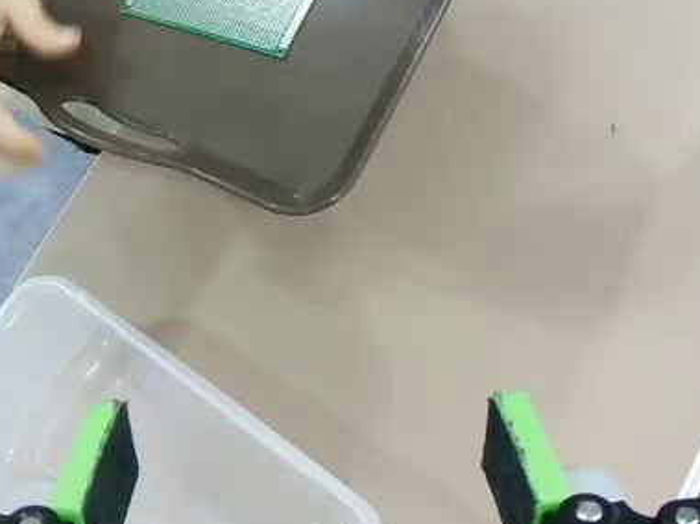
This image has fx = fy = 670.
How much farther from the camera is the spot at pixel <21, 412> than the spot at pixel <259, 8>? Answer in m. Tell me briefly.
About 0.143 meters further away.
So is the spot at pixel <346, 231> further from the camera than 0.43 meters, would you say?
yep
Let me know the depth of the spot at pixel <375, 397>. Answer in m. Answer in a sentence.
It's about 0.520 meters away.
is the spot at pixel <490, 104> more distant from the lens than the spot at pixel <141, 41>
yep
